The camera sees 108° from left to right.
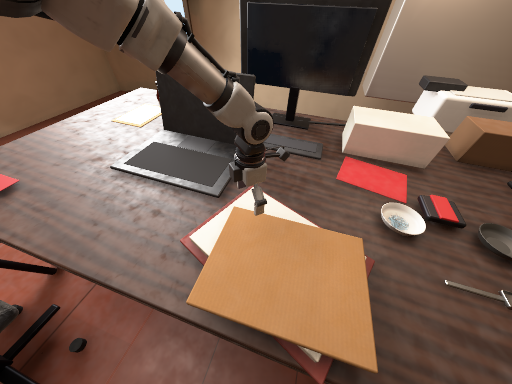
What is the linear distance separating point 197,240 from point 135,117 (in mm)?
1134

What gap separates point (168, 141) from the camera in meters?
1.073

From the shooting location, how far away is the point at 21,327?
1085 mm

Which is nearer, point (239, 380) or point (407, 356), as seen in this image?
point (407, 356)

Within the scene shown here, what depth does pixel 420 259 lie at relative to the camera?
64.0 centimetres

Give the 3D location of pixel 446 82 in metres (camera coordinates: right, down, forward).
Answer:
(1.218, -0.700, 1.206)

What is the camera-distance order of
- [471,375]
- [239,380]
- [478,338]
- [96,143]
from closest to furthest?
[471,375], [478,338], [239,380], [96,143]

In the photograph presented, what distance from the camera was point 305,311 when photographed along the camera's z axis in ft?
1.556

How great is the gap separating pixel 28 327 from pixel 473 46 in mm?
3384

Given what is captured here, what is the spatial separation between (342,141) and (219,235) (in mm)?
961

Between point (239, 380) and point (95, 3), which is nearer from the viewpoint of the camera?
point (95, 3)

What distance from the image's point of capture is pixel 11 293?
1.204m

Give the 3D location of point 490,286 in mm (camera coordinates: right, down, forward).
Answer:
(727, 293, 585)

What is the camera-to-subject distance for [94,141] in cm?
108.6

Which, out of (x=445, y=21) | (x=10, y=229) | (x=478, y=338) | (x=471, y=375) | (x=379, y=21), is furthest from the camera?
(x=445, y=21)

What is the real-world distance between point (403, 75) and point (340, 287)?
6.171 ft

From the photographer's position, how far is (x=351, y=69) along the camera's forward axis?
1011 millimetres

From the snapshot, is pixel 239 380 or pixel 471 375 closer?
pixel 471 375

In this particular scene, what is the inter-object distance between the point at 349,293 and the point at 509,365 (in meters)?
0.394

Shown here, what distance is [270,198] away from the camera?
764 millimetres

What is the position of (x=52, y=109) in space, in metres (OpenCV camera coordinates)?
(-3.094, -1.254, 2.867)

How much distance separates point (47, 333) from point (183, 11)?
3218 mm

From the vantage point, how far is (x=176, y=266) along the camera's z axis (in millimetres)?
599
